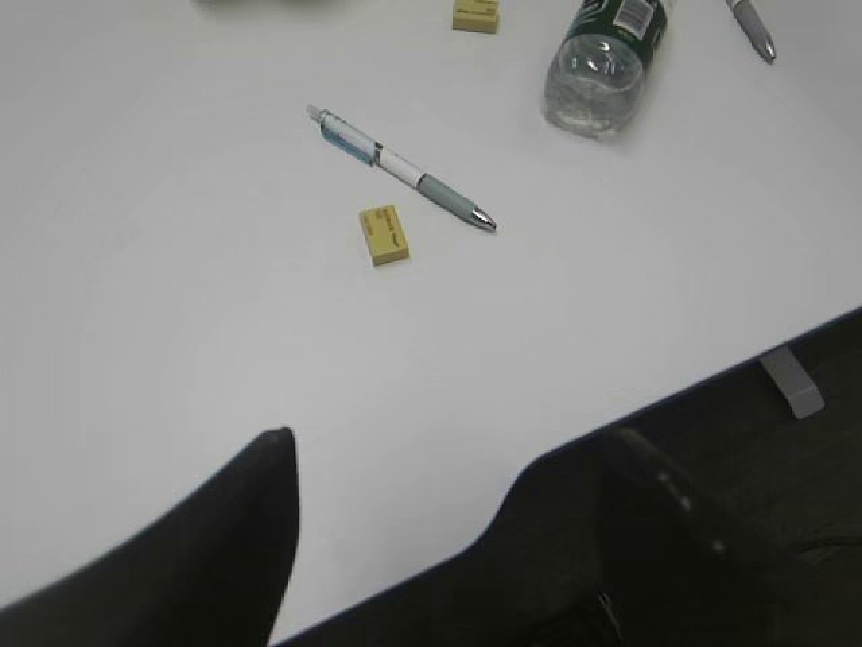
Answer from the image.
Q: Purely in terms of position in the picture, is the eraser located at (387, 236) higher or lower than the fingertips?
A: In the picture, the eraser located at (387, 236) appears higher than the fingertips.
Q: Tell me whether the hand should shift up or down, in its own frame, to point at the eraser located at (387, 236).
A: It's down.
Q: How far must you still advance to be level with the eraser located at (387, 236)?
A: Around 10.5 in forward.
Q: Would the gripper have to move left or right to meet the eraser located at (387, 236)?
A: Confirmed: left.
